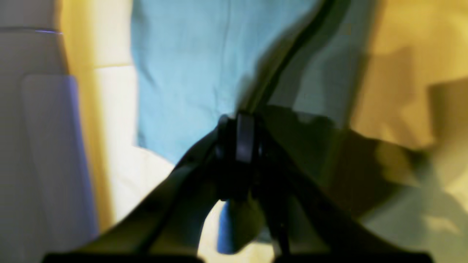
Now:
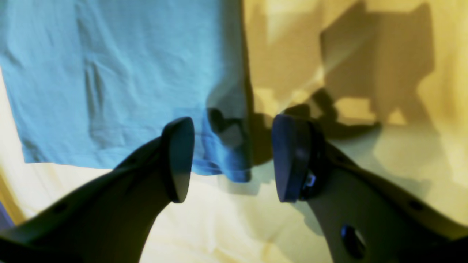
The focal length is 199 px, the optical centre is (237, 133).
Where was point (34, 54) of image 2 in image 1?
[169, 84]
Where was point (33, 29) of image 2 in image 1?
[176, 70]
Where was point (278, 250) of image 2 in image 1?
out of view
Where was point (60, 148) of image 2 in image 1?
[158, 146]
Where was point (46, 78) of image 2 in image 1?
[170, 100]
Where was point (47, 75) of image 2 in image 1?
[172, 99]
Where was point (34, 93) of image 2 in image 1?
[158, 106]
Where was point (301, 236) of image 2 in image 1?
out of view
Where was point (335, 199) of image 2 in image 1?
on the gripper
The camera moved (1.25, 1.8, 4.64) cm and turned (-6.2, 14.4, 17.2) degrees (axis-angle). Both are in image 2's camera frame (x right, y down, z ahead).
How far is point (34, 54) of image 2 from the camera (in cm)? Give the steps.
Match in image 1: (169, 84)
Lens distortion: too large to triangulate
Depth ≈ 16.8 cm
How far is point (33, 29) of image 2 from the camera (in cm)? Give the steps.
Match in image 1: (176, 70)
Lens distortion: too large to triangulate
Depth ≈ 15.7 cm
